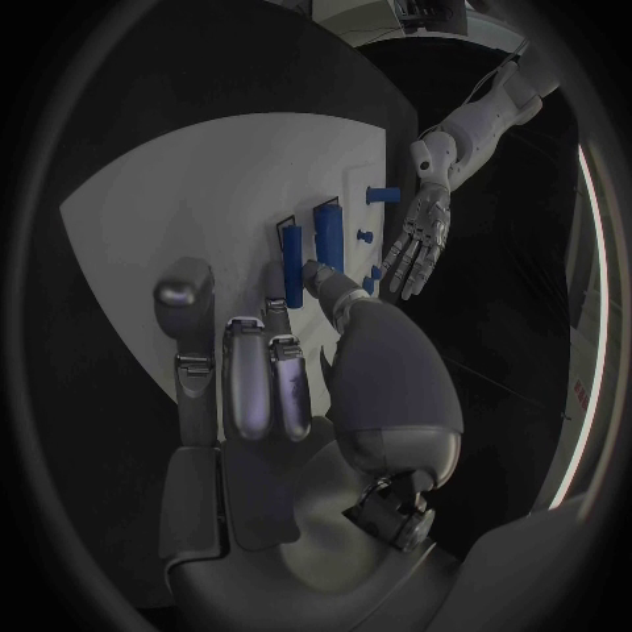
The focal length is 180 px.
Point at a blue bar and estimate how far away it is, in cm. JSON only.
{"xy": [328, 217], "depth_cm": 15.6}
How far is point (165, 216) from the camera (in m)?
0.080
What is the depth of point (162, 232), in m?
0.081
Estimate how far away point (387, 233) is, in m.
0.390
